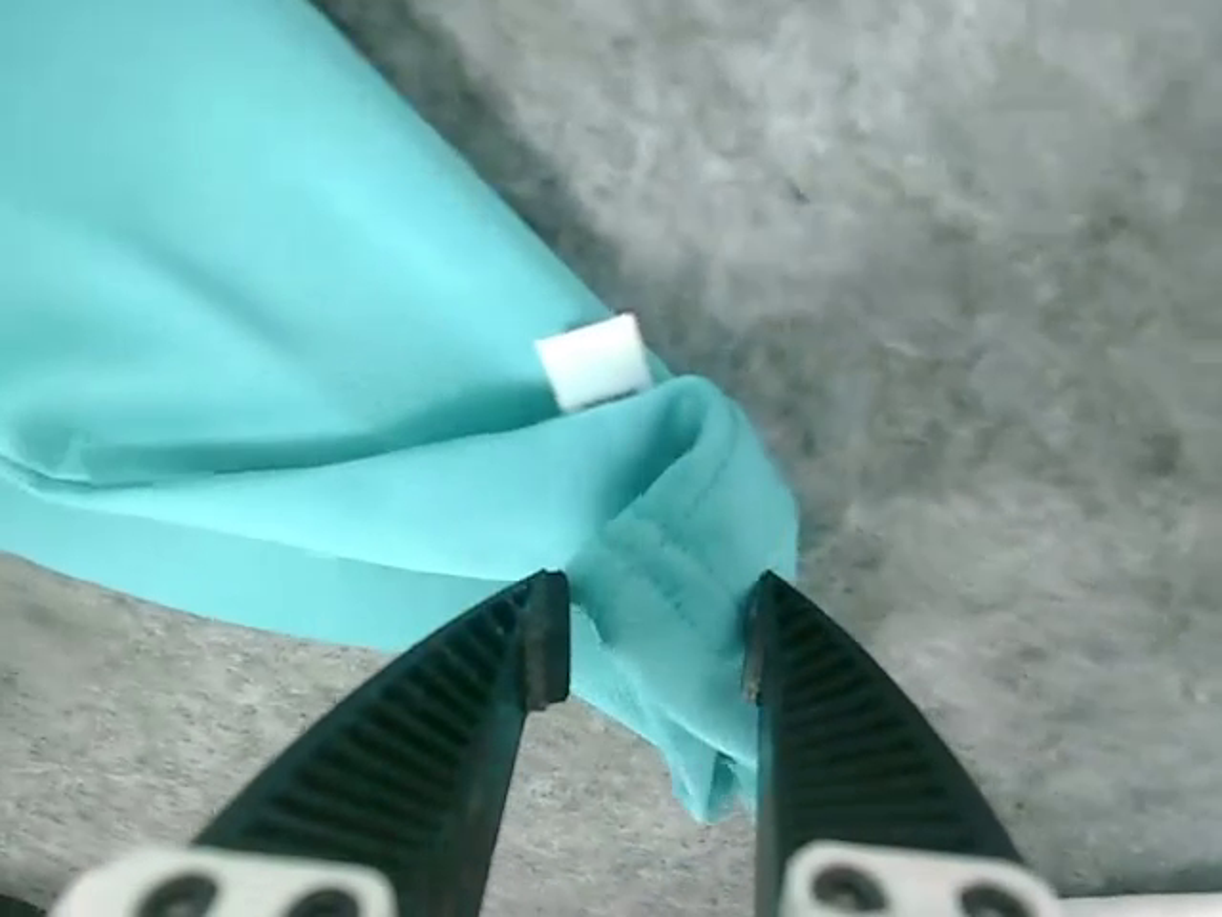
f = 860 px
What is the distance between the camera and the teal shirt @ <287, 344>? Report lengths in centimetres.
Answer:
The camera is 12.6 cm from the teal shirt @ <287, 344>.
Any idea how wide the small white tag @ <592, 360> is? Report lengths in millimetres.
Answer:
Something like 15 mm.
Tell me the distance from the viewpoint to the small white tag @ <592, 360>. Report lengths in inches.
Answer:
I'd say 4.9 in.
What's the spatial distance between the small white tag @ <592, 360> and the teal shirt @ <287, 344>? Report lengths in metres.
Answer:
Just about 0.045 m.
